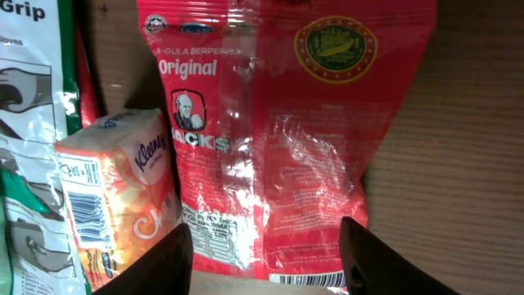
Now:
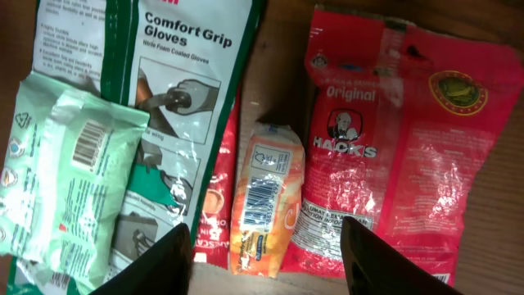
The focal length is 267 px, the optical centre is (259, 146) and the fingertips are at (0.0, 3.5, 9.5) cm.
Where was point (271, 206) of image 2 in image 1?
[103, 222]
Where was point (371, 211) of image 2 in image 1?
[243, 211]
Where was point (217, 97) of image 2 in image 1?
[51, 87]
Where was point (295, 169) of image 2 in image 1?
[115, 178]
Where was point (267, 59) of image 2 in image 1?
[112, 25]
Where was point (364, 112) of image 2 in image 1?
[205, 92]
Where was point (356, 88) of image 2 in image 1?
[192, 59]
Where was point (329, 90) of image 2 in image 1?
[161, 65]
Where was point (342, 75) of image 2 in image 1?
[176, 43]
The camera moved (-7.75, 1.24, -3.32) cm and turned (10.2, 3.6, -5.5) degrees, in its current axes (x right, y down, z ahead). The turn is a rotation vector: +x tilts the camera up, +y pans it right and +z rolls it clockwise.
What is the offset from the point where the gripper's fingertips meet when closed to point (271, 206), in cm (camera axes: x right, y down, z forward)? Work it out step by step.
In image 1: (103, 222)
Lens distortion: small
Without the rotation = (103, 222) rotated by (-10.2, -3.6, 5.5) degrees = (58, 263)
Shift in x = 58 - 271 = -213 px
Pixels from centre = 58 - 259 = -201 px
Depth = (focal length · move right - pixels from centre · move ahead) / shift = (267 · (-7.75) - (-201) · (-3.32)) / (-213) = (-2069.25 - 667.32) / (-213) = -2736.57 / (-213) = 12.8 cm
Right of the camera = (x - centre x) · depth / focal length = (271 - 259) · 12.8 / 267 = 0.6 cm
Down from the camera = (y - centre y) · depth / focal length = (206 - 146) · 12.8 / 267 = 2.9 cm
Offset = (right, down, depth) - fingertips = (0.6, 2.9, 12.8) - (0.0, 3.5, 9.5) = (0.6, -0.6, 3.3) cm
Would the fingertips close on that exact spot? no
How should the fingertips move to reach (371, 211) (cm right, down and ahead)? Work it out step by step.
In image 1: (243, 211)
Lens distortion: small
Without the rotation = (243, 211) rotated by (-10.2, -3.6, 5.5) degrees = (216, 262)
Shift in x = 216 - 371 = -155 px
Pixels from centre = 216 - 259 = -43 px
Depth = (focal length · move right - pixels from centre · move ahead) / shift = (267 · (-7.75) - (-43) · (-3.32)) / (-155) = (-2069.25 - 142.76) / (-155) = -2212.01 / (-155) = 14.3 cm
Right of the camera = (x - centre x) · depth / focal length = (371 - 259) · 14.3 / 267 = 6.0 cm
Down from the camera = (y - centre y) · depth / focal length = (211 - 146) · 14.3 / 267 = 3.5 cm
Offset = (right, down, depth) - fingertips = (6.0, 3.5, 14.3) - (0.0, 3.5, 9.5) = (6.0, 0.0, 4.8) cm
Would the fingertips close on that exact spot? no
